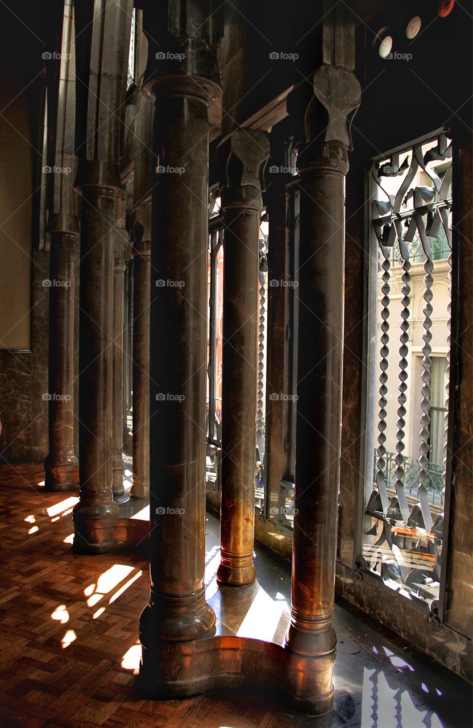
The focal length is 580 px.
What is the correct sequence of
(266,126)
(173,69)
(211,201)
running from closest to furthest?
(173,69), (266,126), (211,201)

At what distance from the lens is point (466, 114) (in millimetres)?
2906

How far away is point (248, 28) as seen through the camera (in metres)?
3.71

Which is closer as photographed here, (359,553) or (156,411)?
(156,411)

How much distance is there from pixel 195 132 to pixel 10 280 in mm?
7148

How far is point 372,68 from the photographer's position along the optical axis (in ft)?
11.6

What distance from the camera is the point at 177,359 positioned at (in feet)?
9.26

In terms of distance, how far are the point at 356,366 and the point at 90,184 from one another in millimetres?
2746

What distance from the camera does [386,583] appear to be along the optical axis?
3.48 m

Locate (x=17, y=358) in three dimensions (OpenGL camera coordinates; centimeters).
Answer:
(-352, 9, -927)

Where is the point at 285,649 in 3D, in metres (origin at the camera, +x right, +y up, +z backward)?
(0.24, -1.39, -2.82)

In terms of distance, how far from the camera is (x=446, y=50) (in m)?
3.00

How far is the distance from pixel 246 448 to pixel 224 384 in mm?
441

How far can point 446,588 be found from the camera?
2.96 metres

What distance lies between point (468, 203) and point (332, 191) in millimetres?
717

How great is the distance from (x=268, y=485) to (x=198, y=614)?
198 cm

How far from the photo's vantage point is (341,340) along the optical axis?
2768mm

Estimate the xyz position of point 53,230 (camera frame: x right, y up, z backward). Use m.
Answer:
(-2.12, 1.55, -6.70)

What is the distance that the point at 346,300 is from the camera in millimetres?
3861

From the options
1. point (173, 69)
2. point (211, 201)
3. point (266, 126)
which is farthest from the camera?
point (211, 201)

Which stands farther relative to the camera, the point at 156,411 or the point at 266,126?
the point at 266,126

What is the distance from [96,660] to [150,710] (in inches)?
22.7

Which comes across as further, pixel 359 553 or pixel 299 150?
pixel 359 553
